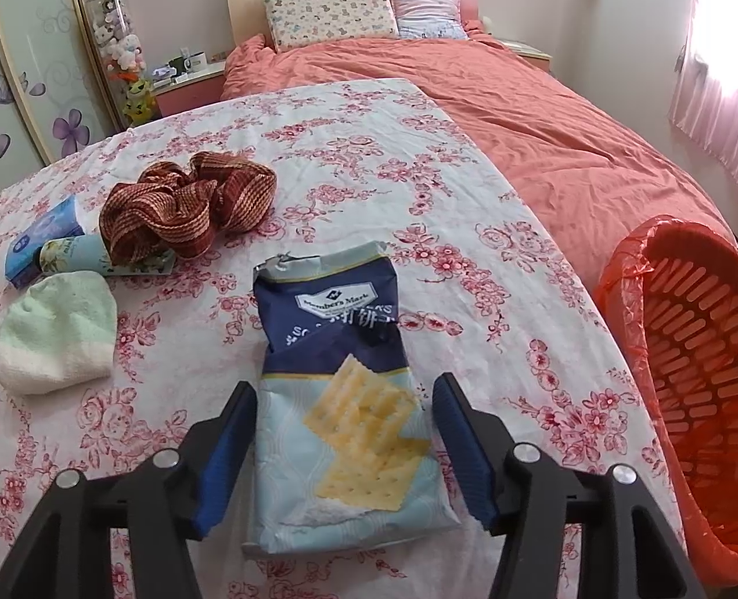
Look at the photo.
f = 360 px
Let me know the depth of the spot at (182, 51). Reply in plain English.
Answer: Depth: 148.8 cm.
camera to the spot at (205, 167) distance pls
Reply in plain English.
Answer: 17.9 cm or so.
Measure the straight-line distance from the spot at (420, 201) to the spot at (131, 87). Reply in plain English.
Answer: 215.9 cm or so.
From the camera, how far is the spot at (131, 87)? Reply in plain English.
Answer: It's roughly 141.8 cm from the lens.
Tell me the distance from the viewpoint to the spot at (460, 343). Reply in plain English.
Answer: About 13.8 cm from the camera.
